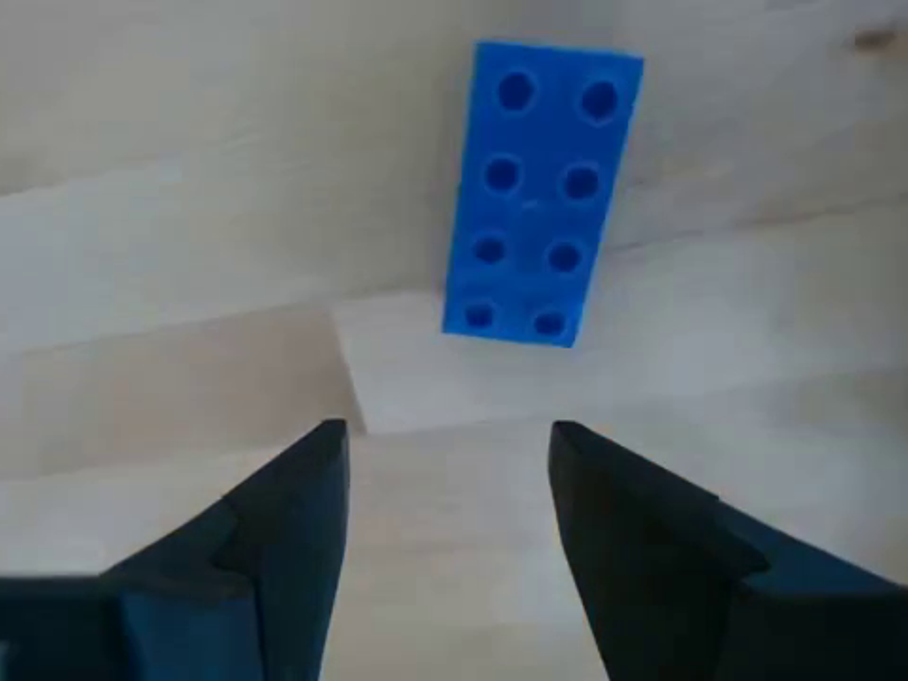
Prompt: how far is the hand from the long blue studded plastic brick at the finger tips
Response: about 0.054m

